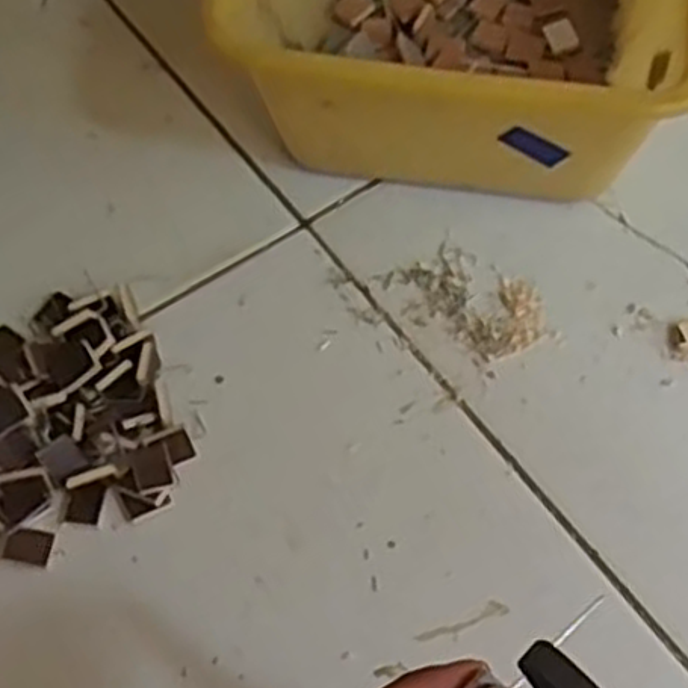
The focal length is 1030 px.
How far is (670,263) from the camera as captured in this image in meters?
0.619

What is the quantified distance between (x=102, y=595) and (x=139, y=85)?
34.3 centimetres

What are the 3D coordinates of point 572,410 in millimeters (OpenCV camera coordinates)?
(129, 38, 571)

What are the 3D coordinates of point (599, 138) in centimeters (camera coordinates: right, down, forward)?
(13.7, -10.7, 56.4)

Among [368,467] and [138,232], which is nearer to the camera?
[368,467]

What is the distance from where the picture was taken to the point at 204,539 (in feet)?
1.765

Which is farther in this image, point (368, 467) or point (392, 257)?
point (392, 257)

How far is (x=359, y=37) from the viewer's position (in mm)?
696

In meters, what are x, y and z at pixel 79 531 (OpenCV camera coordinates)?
(-0.137, 0.098, 0.536)

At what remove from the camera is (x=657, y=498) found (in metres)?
0.541

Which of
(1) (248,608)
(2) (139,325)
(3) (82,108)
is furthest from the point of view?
(3) (82,108)

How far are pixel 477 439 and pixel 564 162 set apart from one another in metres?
0.164

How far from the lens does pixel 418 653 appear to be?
19.71 inches

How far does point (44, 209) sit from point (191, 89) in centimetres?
13.2

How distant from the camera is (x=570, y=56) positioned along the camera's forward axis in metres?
0.693

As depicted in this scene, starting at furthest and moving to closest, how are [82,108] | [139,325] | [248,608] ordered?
[82,108], [139,325], [248,608]

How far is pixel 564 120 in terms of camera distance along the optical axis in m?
0.564

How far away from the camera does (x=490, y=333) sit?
0.598m

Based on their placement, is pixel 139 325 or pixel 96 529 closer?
pixel 96 529

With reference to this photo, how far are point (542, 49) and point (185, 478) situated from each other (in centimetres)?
36.6

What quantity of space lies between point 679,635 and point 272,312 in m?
0.292

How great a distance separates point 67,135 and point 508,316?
29.8 centimetres

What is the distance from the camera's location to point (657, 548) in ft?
1.733
